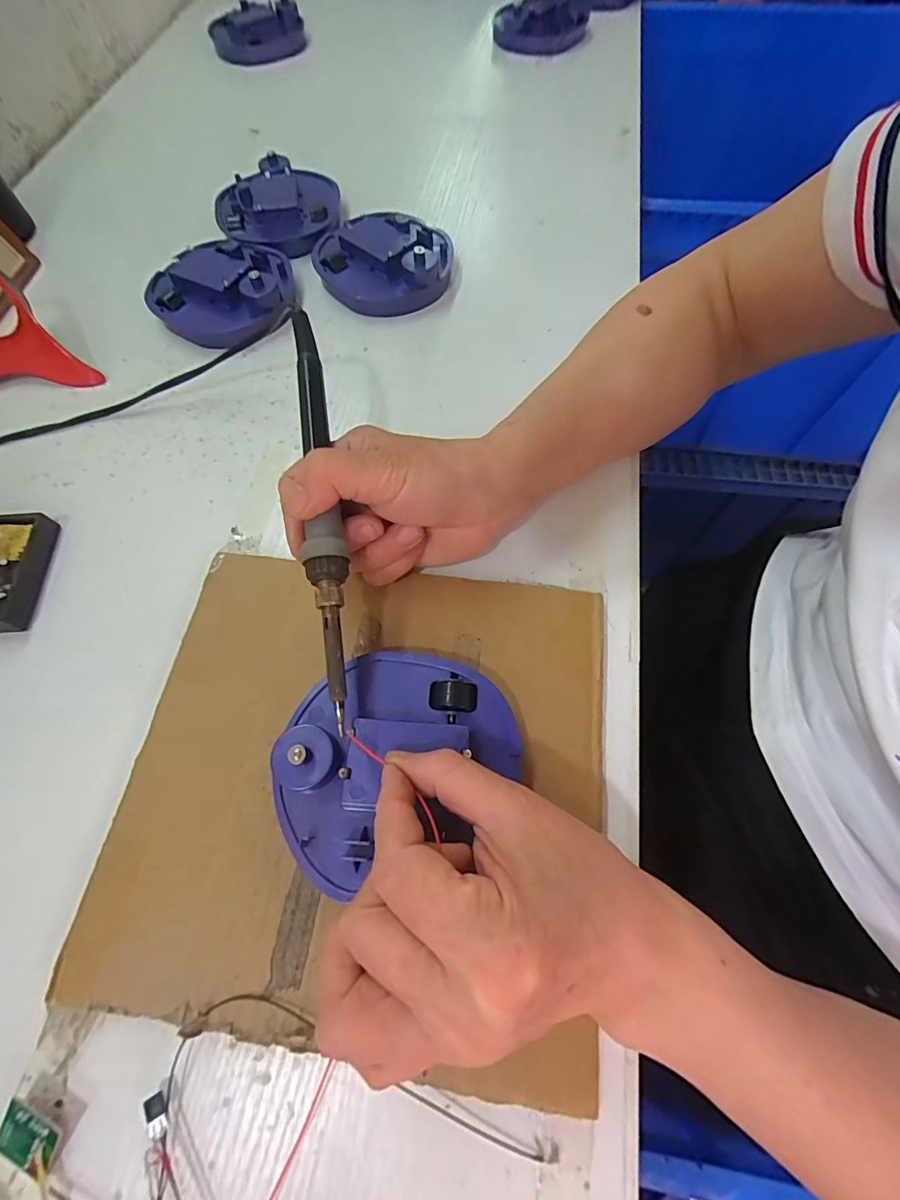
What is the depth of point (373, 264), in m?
0.365
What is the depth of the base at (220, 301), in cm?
36.8
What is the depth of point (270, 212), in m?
0.393
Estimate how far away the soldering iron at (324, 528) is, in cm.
22.8
